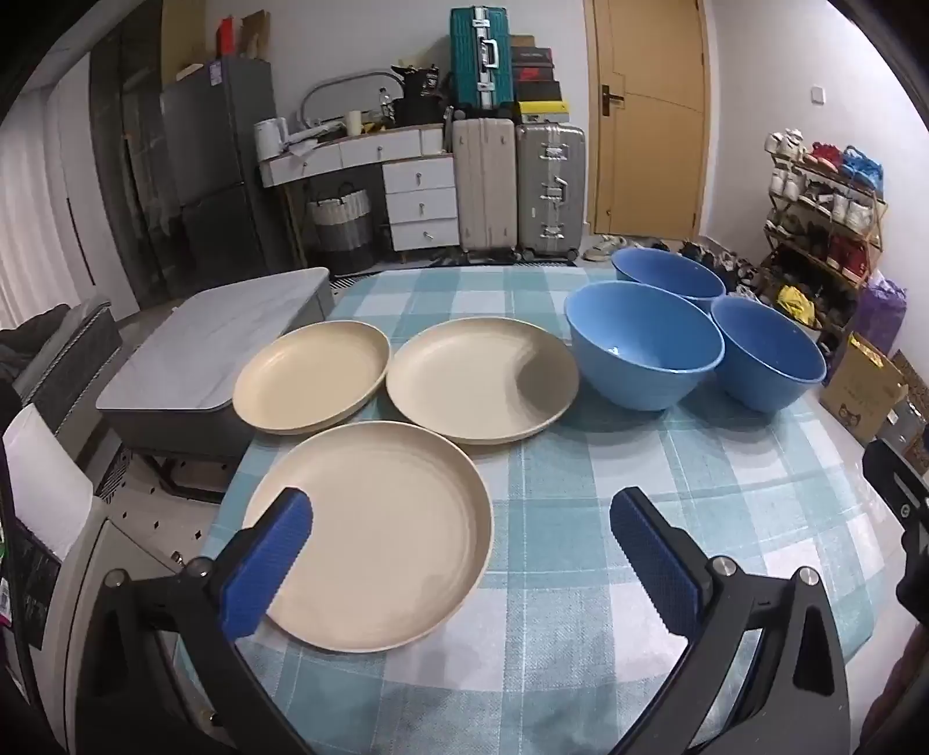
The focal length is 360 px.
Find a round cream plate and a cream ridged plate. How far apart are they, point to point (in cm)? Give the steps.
Round cream plate: pixel (485, 381), depth: about 38.7 cm
Cream ridged plate: pixel (311, 378), depth: about 40.7 cm
Gap in the image plane: about 20.8 cm
Depth gap = 40.7 - 38.7 = 2.0 cm
Straight-line distance = sqrt(gap in the image plane^2 + depth gap^2) = sqrt(20.8^2 + 2.0^2) = 20.9 cm
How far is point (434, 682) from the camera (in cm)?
16.9
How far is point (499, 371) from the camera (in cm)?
40.0
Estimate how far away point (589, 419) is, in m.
0.337
